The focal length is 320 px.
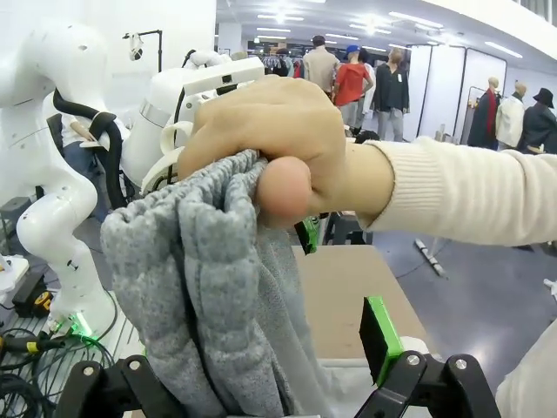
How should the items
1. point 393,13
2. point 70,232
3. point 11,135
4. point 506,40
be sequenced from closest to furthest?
point 11,135 → point 70,232 → point 506,40 → point 393,13

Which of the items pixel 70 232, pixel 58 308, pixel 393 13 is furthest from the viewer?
pixel 393 13

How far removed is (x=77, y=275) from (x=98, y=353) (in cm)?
20.7

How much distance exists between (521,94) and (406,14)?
103.13 inches

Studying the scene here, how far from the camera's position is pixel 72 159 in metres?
2.248

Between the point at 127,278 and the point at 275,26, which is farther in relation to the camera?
the point at 275,26

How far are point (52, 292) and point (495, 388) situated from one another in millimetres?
2104

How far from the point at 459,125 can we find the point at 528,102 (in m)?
1.500

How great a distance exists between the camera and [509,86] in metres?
4.107

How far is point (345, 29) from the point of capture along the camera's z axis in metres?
5.313

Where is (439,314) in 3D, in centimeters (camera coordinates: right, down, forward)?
(104.9, 63.2, 182.9)

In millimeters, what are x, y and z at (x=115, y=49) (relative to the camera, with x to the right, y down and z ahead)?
(-1417, -1462, 2193)

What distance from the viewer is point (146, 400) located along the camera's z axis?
0.078 m

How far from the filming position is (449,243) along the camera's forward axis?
263.8cm

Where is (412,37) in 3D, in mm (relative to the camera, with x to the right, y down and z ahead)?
(2601, -3556, 5095)

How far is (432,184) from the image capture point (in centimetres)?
22.3

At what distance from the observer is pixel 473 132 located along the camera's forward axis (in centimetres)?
349.8

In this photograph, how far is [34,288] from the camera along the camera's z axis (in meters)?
0.751

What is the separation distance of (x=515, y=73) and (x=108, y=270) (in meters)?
6.405

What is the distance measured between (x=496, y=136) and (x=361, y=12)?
10.843ft

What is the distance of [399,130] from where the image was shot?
4.212 meters

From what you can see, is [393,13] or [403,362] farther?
[393,13]

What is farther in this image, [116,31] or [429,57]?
[429,57]
